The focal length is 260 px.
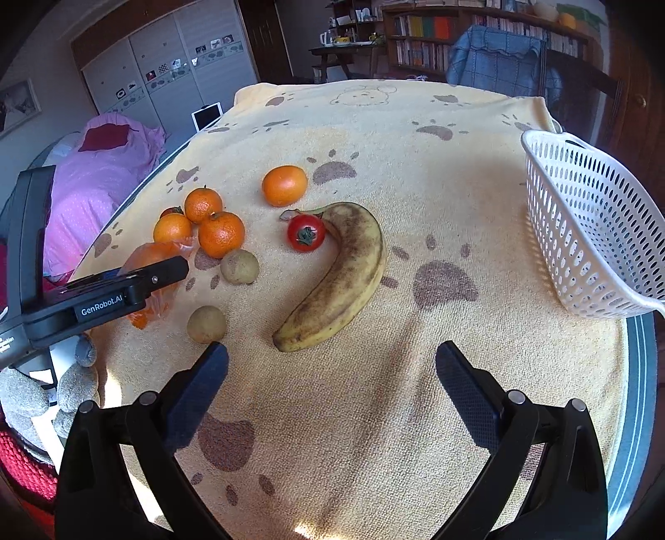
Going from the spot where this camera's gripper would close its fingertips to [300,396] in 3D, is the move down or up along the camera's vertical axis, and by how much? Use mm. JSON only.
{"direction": "down", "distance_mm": 33}

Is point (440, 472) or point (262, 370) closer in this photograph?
point (440, 472)

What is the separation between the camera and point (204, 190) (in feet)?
0.725

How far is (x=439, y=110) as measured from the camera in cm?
30.0

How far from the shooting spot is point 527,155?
129mm

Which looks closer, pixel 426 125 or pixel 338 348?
pixel 338 348

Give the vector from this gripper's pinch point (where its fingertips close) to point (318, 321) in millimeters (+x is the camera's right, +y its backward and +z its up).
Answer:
(-7, -6, 10)

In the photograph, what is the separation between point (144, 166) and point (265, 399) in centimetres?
181.9

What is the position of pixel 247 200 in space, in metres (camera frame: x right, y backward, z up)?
(-0.084, -0.248, 0.074)

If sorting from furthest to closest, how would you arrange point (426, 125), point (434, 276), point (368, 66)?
point (368, 66), point (426, 125), point (434, 276)

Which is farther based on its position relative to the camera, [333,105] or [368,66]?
[368,66]

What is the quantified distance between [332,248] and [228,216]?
8.8 centimetres

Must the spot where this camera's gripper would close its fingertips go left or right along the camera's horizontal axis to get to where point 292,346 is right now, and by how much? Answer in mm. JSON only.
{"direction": "left", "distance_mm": 22}

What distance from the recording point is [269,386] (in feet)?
0.453

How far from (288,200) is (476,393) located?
200 mm

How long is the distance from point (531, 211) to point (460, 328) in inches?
4.47

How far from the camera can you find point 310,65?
131.22 inches

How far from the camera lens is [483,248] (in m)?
0.166

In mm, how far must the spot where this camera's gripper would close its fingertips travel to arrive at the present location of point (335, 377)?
24

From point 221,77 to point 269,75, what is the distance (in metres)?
1.202

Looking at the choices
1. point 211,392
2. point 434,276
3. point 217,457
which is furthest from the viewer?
point 434,276

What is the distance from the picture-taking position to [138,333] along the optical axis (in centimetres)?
17.4

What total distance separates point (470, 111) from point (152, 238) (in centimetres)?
47.2

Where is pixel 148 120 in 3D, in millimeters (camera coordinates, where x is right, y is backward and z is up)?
(-2562, -2456, 2154)

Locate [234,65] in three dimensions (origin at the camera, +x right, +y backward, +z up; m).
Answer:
(-1.316, -2.488, 2.881)

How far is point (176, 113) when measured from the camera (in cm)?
263.1

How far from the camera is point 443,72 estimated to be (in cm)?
122.1
